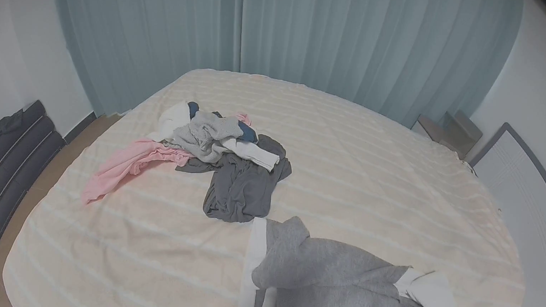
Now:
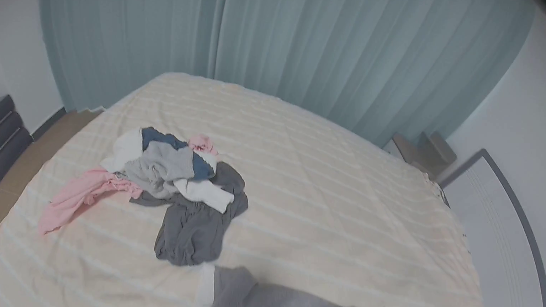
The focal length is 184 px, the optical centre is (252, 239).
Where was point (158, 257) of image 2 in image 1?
[207, 214]
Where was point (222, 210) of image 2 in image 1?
[269, 168]
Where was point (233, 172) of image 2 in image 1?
[274, 142]
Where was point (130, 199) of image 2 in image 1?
[176, 168]
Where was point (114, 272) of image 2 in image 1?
[160, 230]
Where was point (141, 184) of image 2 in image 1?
[189, 149]
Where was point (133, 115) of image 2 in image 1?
[169, 103]
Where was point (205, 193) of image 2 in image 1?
[253, 152]
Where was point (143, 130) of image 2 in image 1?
[188, 103]
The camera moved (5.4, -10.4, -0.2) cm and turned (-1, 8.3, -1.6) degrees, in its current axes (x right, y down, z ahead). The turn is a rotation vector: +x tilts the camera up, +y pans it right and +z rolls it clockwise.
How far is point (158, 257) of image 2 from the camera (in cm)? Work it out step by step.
Same point in image 1: (207, 214)
Lens distortion: too large to triangulate
Depth ≈ 37.5 cm
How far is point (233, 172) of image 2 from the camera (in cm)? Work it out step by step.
Same point in image 1: (274, 142)
Lens distortion: too large to triangulate
Depth ≈ 51.2 cm
